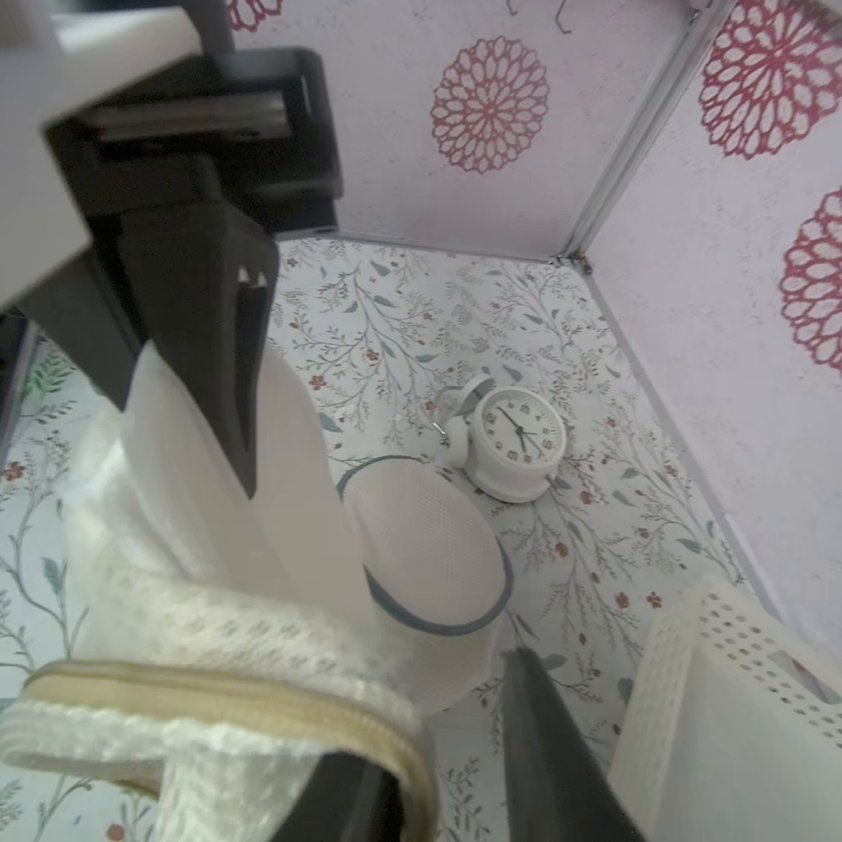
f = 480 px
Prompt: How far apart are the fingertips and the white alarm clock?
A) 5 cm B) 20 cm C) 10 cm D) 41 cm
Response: D

